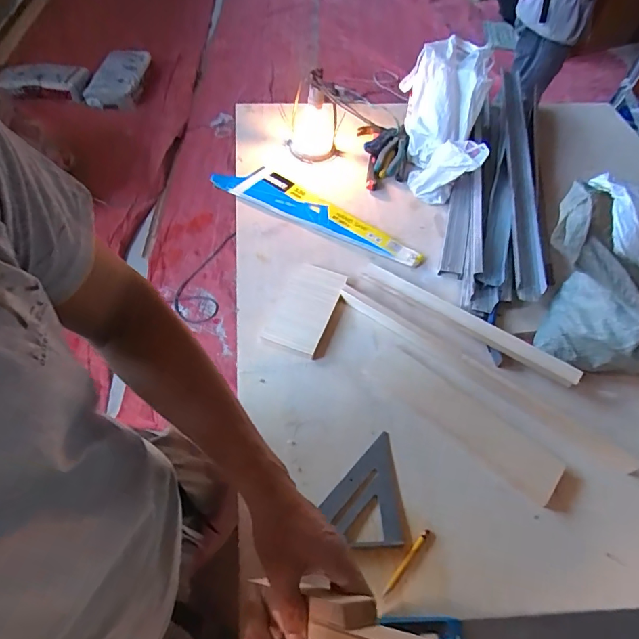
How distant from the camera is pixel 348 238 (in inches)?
40.48

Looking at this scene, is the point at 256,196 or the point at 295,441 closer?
the point at 295,441

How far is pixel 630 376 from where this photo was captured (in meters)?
0.842

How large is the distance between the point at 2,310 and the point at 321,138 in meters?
1.082

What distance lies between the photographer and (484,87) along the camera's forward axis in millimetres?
1091

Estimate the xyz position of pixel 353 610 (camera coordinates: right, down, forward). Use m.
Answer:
(0.027, 0.238, 0.370)

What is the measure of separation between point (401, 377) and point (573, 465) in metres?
0.313

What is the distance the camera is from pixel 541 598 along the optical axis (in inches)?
25.25

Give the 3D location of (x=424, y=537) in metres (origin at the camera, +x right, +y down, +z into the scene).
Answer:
(0.158, 0.328, 0.679)

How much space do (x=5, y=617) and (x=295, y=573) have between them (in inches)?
9.03

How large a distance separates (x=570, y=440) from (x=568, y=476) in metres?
0.063

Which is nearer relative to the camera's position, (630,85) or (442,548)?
(442,548)

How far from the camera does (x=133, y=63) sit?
2.397m

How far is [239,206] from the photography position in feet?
3.587

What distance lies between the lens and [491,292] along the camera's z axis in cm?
92.6

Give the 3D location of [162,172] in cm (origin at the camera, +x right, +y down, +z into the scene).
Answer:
(-77.8, -73.1, 224.1)

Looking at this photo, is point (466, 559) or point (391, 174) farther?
point (391, 174)

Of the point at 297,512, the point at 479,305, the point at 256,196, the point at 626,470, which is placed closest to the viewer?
the point at 297,512

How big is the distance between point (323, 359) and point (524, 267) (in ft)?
1.488

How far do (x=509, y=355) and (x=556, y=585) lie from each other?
1.220 feet

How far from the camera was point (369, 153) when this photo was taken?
119.0 cm

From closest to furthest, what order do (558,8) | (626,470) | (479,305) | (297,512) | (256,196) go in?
(297,512)
(626,470)
(479,305)
(256,196)
(558,8)

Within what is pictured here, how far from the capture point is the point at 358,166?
117.3cm
